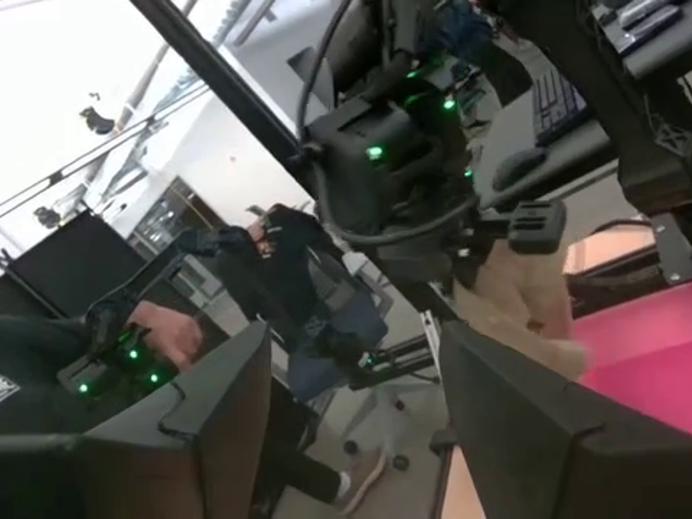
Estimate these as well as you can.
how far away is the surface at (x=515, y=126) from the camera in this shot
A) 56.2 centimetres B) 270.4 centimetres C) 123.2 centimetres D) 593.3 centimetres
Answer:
C
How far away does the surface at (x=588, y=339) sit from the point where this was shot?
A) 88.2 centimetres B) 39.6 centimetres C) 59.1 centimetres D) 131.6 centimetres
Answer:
C
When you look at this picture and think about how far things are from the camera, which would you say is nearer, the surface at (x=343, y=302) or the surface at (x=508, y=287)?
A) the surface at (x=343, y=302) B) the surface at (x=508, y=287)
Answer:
B
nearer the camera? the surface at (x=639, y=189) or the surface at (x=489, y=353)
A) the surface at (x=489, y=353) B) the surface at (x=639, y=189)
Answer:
A
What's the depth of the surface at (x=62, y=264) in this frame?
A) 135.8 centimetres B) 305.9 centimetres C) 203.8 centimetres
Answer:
C
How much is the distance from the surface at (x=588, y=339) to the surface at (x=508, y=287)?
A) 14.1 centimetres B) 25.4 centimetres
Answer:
B
